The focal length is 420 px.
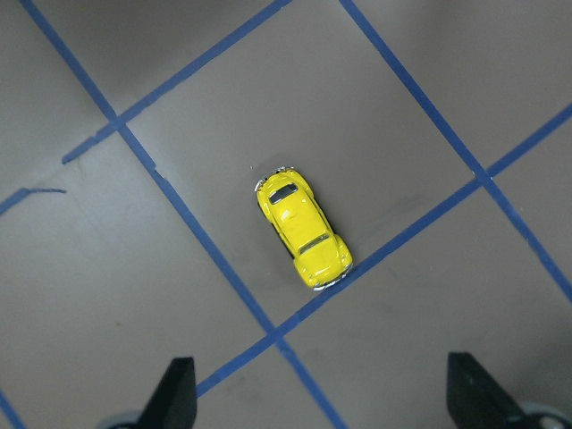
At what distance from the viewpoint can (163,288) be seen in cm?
35.4

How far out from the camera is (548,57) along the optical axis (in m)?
0.366

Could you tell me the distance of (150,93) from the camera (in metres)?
0.361

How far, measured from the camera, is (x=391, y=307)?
0.356 meters

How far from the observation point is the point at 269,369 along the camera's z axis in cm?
35.3

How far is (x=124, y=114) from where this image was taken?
1.181 feet

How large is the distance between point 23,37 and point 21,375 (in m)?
0.293

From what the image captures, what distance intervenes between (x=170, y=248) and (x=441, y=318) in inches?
9.43

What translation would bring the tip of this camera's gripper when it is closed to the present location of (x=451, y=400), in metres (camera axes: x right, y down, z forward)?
(0.044, 0.006, -0.019)

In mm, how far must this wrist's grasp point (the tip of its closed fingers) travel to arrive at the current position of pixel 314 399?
216

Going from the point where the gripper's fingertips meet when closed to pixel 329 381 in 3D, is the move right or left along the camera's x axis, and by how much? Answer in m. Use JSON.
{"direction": "right", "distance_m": 0.023}

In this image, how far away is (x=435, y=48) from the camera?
1.199 ft

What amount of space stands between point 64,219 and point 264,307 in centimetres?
18.7

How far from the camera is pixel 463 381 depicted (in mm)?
132

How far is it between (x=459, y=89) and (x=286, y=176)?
17.1 centimetres

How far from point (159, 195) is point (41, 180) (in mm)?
102

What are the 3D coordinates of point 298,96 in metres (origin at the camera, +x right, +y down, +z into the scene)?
(0.009, -0.103, 0.362)

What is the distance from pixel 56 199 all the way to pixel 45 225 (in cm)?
2.4

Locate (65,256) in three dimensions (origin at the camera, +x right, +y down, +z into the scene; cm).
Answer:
(-19.0, 3.6, 35.5)

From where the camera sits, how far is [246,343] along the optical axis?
13.91 inches

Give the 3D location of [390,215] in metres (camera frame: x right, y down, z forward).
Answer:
(0.088, 0.001, 0.359)

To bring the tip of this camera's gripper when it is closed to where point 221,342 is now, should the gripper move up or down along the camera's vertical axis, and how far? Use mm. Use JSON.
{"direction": "down", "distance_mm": 51}
